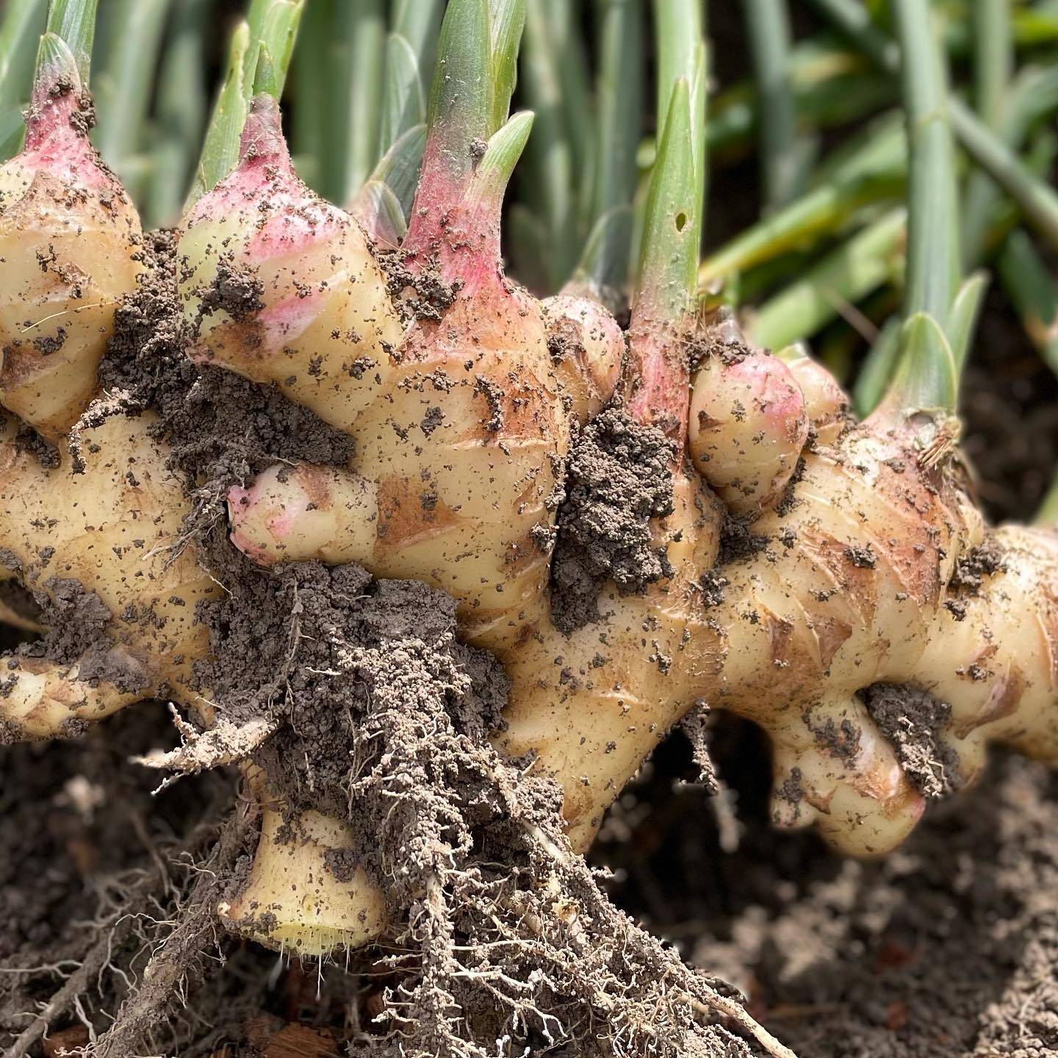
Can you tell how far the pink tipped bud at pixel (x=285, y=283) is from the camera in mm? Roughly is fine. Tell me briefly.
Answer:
About 260 millimeters.
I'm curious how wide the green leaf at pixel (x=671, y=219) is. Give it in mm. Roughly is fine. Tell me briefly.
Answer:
Close to 9 millimeters.
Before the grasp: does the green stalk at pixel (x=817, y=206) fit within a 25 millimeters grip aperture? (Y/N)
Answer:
Y
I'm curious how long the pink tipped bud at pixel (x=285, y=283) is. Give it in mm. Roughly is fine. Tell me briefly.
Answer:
It measures roughly 51 millimeters.
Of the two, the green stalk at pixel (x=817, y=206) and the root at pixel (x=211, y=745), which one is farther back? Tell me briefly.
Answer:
The green stalk, by depth.
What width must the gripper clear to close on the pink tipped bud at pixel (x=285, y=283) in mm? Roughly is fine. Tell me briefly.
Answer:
Just about 29 millimeters.
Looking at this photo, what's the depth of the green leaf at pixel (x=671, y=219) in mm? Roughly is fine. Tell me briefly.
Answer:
302 millimeters from the camera.
